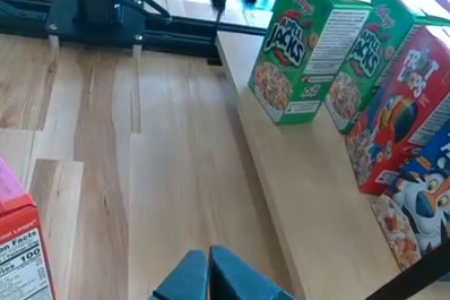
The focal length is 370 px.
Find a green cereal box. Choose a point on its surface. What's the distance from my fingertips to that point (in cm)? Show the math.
Where the fingertips would meet: pixel (209, 259), depth: about 10.9 cm
Green cereal box: pixel (317, 22), depth: about 29.7 cm
Ahead = object depth - fingertip depth = 29.7 - 10.9 = 18.8 cm
Right of the fingertips: about 10.6 cm
Down from the fingertips: about -16.1 cm
Distance = sqrt(ahead^2 + right^2 + down^2) = sqrt(18.8^2 + 10.6^2 + (-16.1)^2) = 26.9 cm
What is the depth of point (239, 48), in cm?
46.1
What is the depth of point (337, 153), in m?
0.354
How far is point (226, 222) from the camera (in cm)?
33.6
